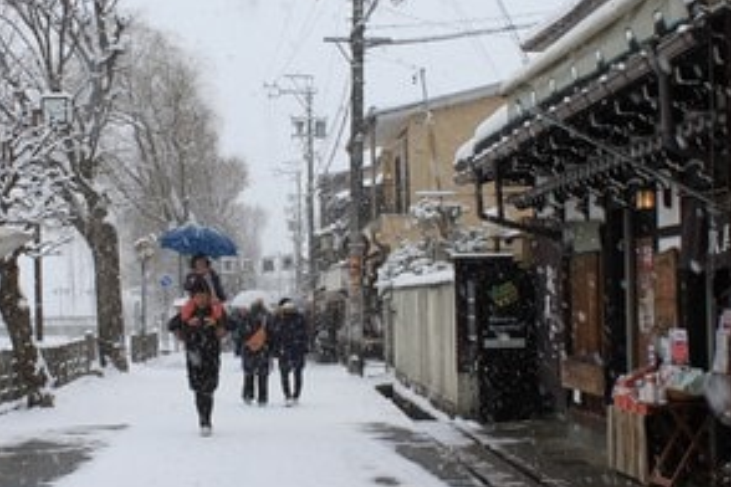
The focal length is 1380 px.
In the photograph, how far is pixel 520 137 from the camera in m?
13.6

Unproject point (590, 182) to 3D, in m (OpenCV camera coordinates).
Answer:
(2.29, -0.62, 14.37)

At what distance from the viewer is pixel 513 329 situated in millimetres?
18347

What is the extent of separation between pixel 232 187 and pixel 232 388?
45135 mm

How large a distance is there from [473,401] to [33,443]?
579 centimetres

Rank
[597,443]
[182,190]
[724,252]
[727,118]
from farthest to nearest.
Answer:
1. [182,190]
2. [597,443]
3. [724,252]
4. [727,118]

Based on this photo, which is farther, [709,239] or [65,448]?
[65,448]

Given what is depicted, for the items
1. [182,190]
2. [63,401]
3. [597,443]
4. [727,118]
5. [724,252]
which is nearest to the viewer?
[727,118]

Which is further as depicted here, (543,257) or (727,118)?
(543,257)

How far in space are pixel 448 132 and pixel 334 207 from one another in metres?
32.4

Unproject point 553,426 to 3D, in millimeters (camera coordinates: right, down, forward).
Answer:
(2325, 2281, 17468)

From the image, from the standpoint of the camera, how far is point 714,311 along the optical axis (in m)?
11.7

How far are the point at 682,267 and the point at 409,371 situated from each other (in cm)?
1397

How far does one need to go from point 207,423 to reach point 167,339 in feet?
158

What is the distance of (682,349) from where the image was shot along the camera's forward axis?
38.3ft

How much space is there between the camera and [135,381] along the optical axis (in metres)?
31.5

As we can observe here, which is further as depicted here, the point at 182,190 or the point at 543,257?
the point at 182,190

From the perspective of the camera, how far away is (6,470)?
14170 millimetres

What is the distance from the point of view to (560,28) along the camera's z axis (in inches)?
745

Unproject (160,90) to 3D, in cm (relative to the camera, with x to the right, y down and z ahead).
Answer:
(-714, -533, 4757)

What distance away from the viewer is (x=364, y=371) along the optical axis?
32.7 m

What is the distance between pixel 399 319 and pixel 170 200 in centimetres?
2072

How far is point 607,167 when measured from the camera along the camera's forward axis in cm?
1279
